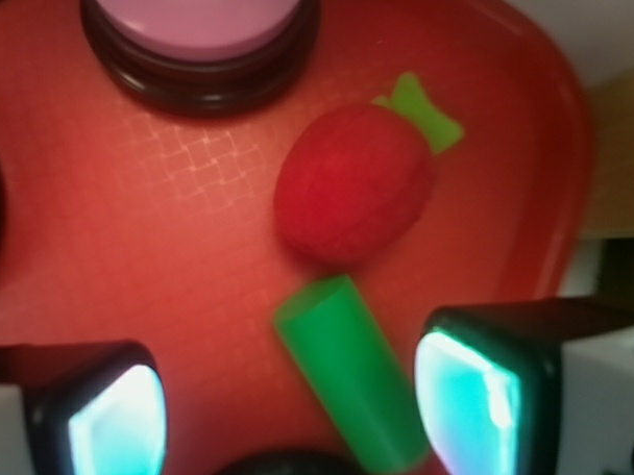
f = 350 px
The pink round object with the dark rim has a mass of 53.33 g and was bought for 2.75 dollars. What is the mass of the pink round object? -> 53.33 g
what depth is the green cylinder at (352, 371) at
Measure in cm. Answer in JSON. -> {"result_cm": 10.4}
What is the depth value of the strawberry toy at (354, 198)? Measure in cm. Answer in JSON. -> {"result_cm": 9.4}
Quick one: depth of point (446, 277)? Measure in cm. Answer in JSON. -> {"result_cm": 14.4}
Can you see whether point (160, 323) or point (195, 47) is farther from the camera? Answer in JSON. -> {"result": "point (160, 323)"}
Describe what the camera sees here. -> A red tray with a textured surface holds a red toy strawberry with a green top, a green cylinder, and a pink round button-like object with a dark rim. Part of another dark rounded object shows at the bottom edge. Two gripper fingers with shiny bluish-green tips reach in from the lower left and lower right.
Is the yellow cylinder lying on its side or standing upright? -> The cylinder is green, and lying on its side.
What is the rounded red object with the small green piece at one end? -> A toy strawberry.
